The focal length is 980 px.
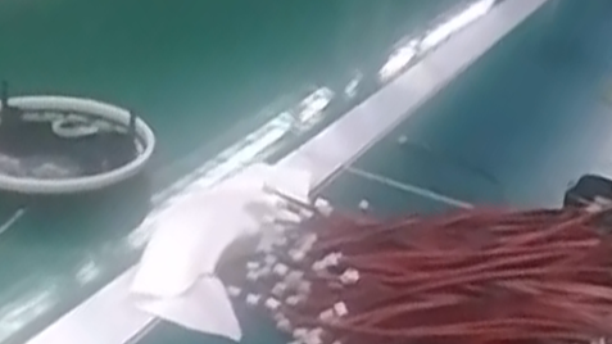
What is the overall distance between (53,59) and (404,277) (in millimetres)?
1779

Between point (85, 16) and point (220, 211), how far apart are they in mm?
1611

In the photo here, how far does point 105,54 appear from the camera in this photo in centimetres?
217.5

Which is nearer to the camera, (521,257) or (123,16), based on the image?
(521,257)

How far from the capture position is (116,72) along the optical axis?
2228mm

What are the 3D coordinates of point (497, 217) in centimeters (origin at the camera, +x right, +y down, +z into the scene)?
(10.4, 2.5, 53.6)

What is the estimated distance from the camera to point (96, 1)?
2.07 m

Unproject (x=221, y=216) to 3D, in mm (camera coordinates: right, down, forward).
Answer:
(-50, 26, 582)

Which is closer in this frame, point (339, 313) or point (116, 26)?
point (339, 313)

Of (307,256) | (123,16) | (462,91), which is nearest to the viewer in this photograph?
(307,256)

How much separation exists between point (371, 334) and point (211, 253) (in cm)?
11.7

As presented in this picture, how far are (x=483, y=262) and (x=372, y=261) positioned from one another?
58 millimetres

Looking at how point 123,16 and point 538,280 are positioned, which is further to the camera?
point 123,16

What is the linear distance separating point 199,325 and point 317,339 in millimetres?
66

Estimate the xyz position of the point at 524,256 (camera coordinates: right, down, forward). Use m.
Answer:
(0.114, 0.044, 0.512)

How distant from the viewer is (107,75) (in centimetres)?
222.4

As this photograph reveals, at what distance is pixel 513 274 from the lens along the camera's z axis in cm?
50.2

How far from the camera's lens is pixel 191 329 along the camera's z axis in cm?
51.4

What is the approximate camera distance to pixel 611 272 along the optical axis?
0.51 metres

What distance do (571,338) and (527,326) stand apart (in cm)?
2.2

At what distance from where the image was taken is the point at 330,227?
55.1cm

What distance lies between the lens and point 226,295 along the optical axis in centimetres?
53.7

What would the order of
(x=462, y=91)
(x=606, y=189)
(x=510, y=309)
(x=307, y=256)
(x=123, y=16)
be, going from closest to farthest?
(x=510, y=309)
(x=307, y=256)
(x=606, y=189)
(x=462, y=91)
(x=123, y=16)
